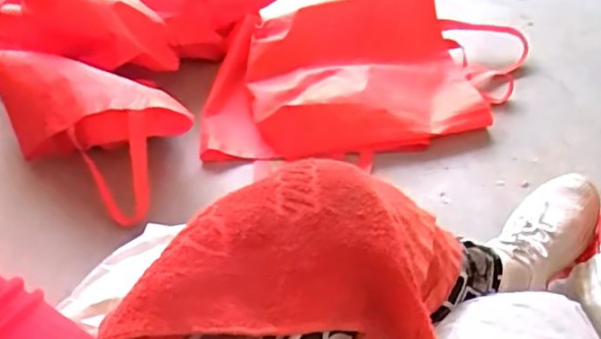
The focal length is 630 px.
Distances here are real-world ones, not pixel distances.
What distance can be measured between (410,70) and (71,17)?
1.954 ft

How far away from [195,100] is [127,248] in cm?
47.6

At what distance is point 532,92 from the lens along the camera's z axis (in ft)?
3.760

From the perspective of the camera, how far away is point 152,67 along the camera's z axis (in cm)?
111.7

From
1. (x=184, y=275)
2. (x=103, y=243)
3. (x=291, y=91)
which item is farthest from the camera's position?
(x=291, y=91)

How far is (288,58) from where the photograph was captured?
121.3 cm

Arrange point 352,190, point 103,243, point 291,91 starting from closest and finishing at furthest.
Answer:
point 352,190 → point 103,243 → point 291,91

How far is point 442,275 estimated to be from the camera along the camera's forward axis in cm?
53.9

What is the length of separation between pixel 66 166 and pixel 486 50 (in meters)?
0.805

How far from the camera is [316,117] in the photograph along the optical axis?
101.6cm

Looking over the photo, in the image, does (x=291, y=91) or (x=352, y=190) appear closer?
(x=352, y=190)

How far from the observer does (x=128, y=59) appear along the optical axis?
3.645 ft

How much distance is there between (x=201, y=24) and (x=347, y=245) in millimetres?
817

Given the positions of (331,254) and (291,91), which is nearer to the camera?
(331,254)

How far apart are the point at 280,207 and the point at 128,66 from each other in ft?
2.607

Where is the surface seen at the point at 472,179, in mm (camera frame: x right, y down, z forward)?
(274, 16, 998)

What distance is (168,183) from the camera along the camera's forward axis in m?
1.057

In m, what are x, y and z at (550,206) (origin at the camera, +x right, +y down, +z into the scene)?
(0.307, 0.045, 0.767)

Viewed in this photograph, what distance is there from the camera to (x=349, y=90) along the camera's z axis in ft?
3.484

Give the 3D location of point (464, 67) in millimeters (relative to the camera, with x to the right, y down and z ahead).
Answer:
(298, -184, 1139)

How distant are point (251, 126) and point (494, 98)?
44.8cm

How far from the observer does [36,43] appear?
114.0cm
